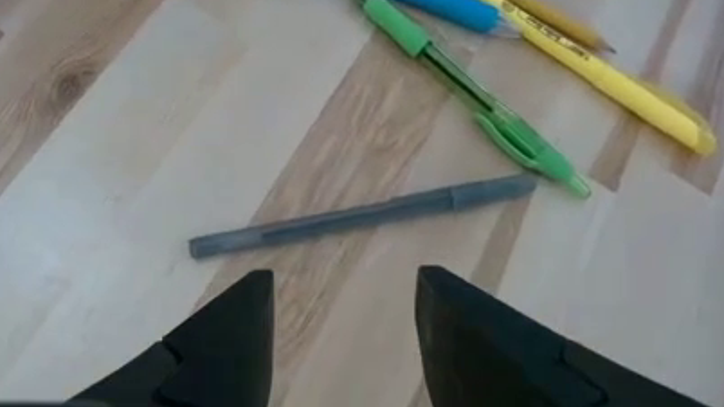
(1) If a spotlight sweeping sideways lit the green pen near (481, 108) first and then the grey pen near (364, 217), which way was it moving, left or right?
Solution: left
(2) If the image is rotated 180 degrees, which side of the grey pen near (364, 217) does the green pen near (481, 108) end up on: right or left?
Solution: left
